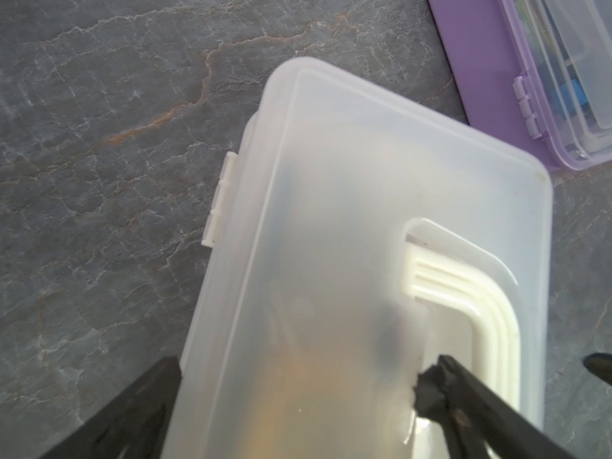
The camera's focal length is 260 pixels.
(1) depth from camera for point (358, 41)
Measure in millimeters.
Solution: 261 millimeters or so.
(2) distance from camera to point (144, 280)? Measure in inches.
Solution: Roughly 7.2 inches from the viewpoint.
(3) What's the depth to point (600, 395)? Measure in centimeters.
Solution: 28.7 centimeters or so.
